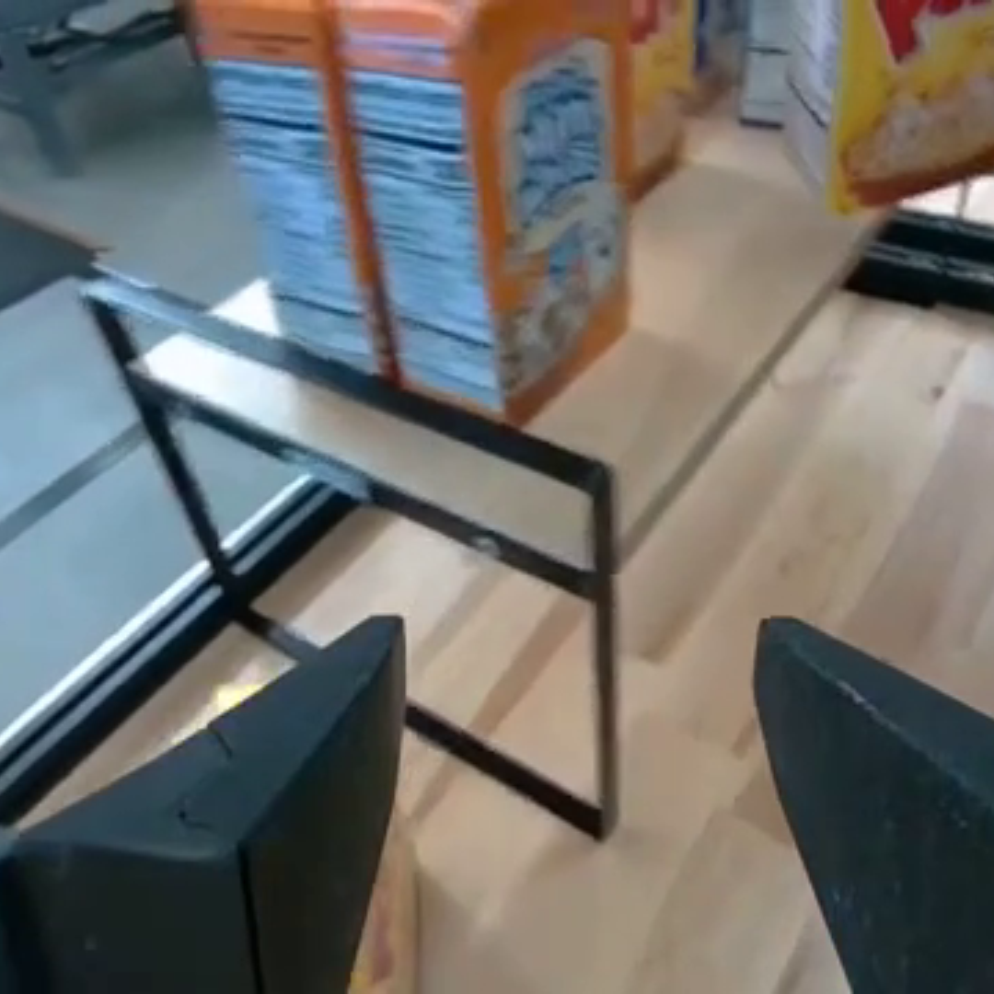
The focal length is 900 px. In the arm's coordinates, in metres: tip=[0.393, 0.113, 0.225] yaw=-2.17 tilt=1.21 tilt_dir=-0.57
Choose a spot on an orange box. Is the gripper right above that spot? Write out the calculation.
Orange box: at (490, 81)
Spot straight below the gripper: below the picture
Error right in the picture ≈ -0.012 m
Error up in the picture ≈ 0.153 m
Picture right, in the arm's axes = (cos(yaw), sin(yaw)) = (cos(-2.17), sin(-2.17)) = (-0.564, -0.826)
Picture up, in the arm's axes = (-sin(yaw), cos(yaw)) = (0.826, -0.564)
Move = error right × picture right + error up × picture up = -0.012 × (-0.564, -0.826) + 0.153 × (0.826, -0.564) = (0.133, -0.076) m
Goal = tip + move = (0.393, 0.113) + (0.133, -0.076) = (0.526, 0.037) m
Length of the move = √(0.133² + (-0.076)²) = 0.153 m
Lined up (within 0.02 m)? 0.153 ≥ 0.02, so no
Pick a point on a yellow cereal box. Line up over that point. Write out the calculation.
Yellow cereal box: at (920, 73)
Spot straight below the gripper: below the picture
Error right in the picture ≈ 0.112 m
Error up in the picture ≈ 0.211 m
Picture right, in the arm's axes = (cos(yaw), sin(yaw)) = (cos(-2.17), sin(-2.17)) = (-0.564, -0.826)
Picture up, in the arm's axes = (-sin(yaw), cos(yaw)) = (0.826, -0.564)
Move = error right × picture right + error up × picture up = 0.112 × (-0.564, -0.826) + 0.211 × (0.826, -0.564) = (0.111, -0.212) m
Goal = tip + move = (0.393, 0.113) + (0.111, -0.212) = (0.504, -0.099) m
Length of the move = √(0.111² + (-0.212)²) = 0.239 m
Lined up to begin with (within 0.02 m)? 0.239 ≥ 0.02, so no
